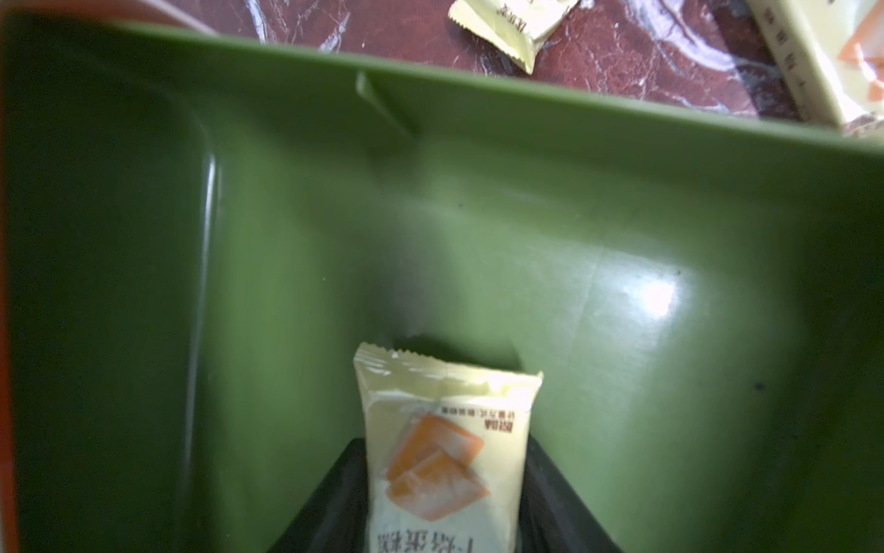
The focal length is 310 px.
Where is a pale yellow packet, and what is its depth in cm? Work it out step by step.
Pixel: (446, 413)
Edge pixels: (366, 448), (523, 473)
Size in pixels = sqrt((523 - 366)**2 + (473 - 448)**2) = 159 px
Actual size ~ 4.0 cm
Depth = focal length * actual size / size in pixels = 310 * 4.0 / 159 = 7.8 cm
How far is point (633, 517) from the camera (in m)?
0.09
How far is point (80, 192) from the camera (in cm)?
7.6
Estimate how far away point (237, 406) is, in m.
0.12
